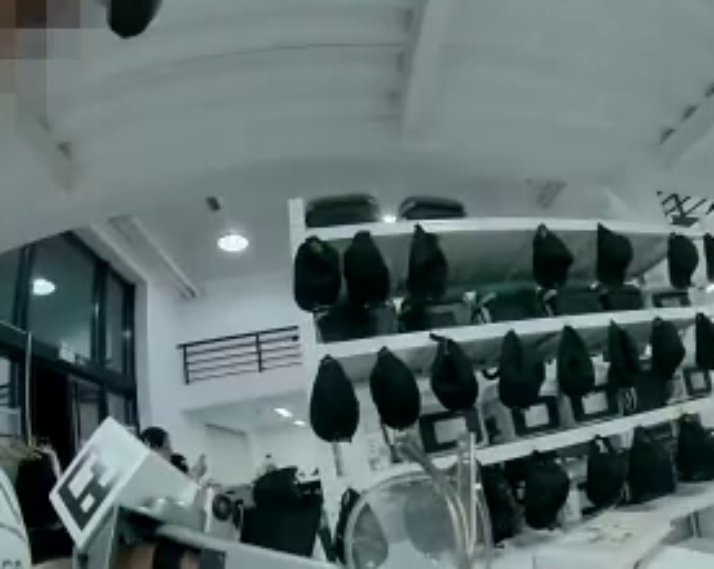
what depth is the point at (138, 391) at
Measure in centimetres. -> 580.4 centimetres
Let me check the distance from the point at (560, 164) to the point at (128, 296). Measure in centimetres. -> 642.6 centimetres
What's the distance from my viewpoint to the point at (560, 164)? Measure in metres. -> 2.312 metres
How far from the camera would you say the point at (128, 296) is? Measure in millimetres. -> 6345 millimetres
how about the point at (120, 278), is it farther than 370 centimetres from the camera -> yes
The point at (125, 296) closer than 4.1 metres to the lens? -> no
